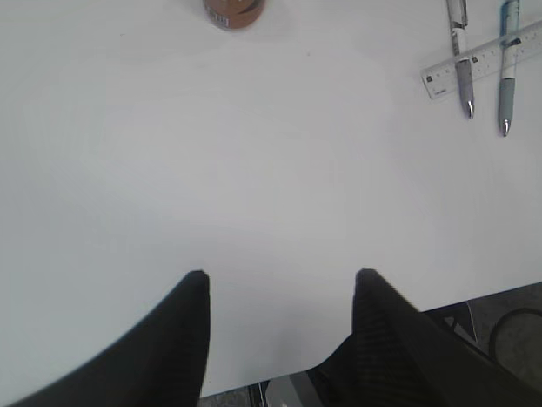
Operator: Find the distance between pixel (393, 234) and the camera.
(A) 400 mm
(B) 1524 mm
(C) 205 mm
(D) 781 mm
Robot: (A) 400 mm
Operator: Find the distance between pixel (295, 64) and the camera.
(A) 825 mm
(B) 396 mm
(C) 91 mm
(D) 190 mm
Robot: (B) 396 mm
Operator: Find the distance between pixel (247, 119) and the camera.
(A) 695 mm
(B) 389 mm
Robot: (B) 389 mm
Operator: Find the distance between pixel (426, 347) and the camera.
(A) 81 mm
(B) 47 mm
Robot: (A) 81 mm
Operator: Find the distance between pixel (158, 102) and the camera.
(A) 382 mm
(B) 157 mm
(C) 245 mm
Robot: (A) 382 mm
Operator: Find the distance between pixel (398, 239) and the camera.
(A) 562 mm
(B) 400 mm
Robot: (B) 400 mm
